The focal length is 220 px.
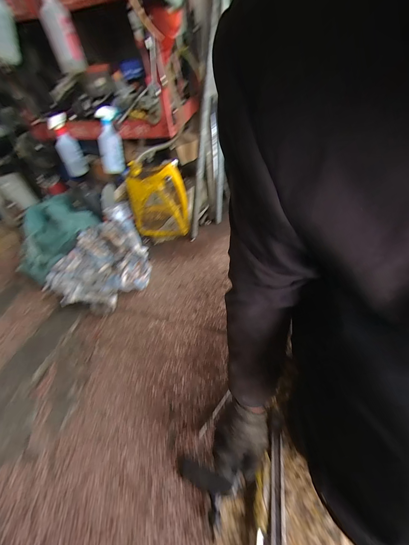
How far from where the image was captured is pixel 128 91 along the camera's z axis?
83.9 centimetres

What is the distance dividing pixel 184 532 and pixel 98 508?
164 millimetres

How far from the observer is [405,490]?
0.453 ft

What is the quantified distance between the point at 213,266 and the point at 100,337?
0.448 m

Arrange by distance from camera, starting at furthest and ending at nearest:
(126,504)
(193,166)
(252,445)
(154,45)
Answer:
1. (193,166)
2. (154,45)
3. (126,504)
4. (252,445)

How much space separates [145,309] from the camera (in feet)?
2.346

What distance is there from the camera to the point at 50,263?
0.836m

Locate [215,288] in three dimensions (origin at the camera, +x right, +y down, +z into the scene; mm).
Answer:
(39, 56, 752)

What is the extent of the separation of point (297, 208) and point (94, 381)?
0.646 m

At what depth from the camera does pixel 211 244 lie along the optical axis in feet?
3.080

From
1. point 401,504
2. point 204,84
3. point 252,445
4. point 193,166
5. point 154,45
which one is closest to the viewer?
point 401,504

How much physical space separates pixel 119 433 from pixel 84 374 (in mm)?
187

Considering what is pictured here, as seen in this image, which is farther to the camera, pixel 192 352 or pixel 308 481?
pixel 192 352

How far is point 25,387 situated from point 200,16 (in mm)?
1399

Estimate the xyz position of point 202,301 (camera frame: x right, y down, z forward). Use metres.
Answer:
(-0.006, 0.096, 0.721)

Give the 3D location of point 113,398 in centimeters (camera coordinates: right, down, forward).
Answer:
(-22.4, 31.0, 53.5)

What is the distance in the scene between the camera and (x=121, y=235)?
0.848m

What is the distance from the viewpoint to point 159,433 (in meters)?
0.473

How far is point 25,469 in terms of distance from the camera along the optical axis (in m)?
0.455

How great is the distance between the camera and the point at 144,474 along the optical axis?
428 millimetres

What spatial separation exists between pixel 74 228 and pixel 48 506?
93.6 cm

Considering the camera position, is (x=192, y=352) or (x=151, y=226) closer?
(x=192, y=352)
